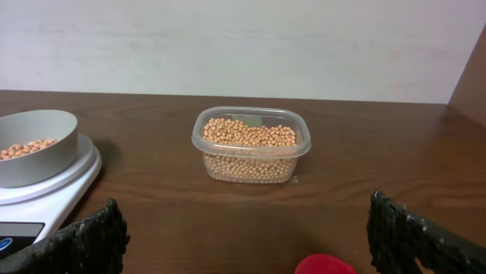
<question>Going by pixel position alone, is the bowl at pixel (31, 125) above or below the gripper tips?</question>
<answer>above</answer>
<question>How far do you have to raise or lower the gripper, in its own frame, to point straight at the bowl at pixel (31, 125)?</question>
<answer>55 mm down</answer>
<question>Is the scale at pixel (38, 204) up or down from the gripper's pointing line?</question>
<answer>down</answer>
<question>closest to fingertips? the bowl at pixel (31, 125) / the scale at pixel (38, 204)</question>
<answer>scale</answer>
